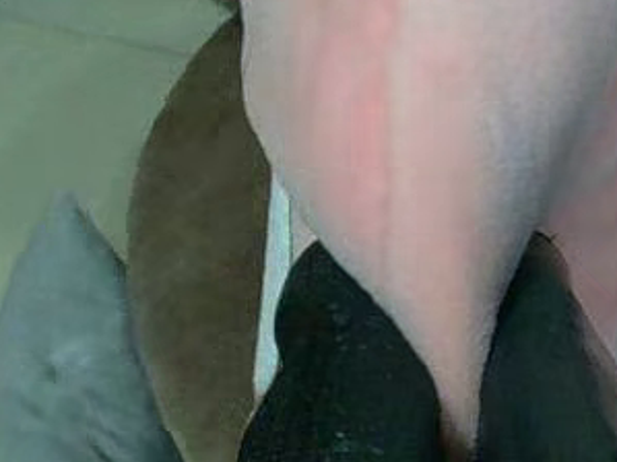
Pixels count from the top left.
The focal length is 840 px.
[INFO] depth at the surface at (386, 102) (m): 0.070
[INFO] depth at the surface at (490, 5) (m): 0.067
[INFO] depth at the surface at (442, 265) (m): 0.067
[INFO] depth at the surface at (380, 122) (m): 0.070
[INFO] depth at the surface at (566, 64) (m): 0.072
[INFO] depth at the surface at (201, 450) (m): 0.476
